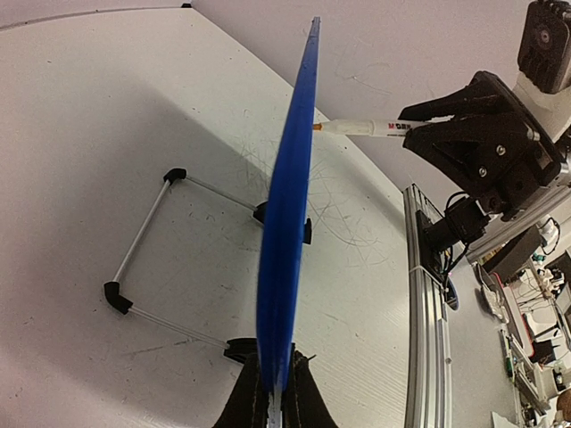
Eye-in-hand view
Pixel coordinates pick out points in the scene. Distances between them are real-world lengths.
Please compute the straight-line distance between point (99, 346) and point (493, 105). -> 30.8 centimeters
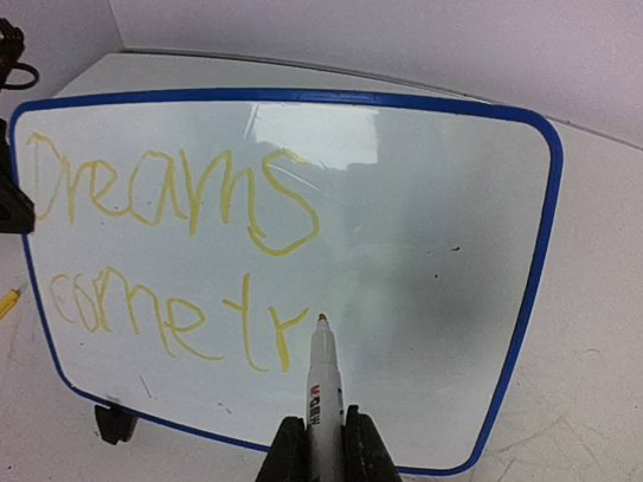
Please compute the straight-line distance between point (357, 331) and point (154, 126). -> 14.1 centimeters
